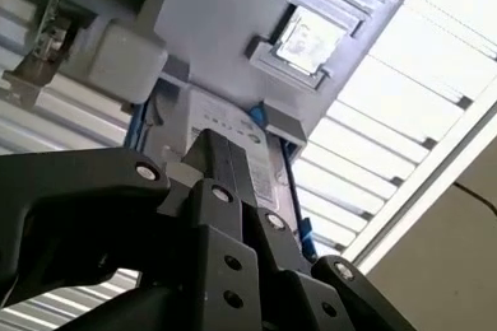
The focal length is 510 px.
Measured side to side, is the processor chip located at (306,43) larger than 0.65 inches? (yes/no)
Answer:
yes
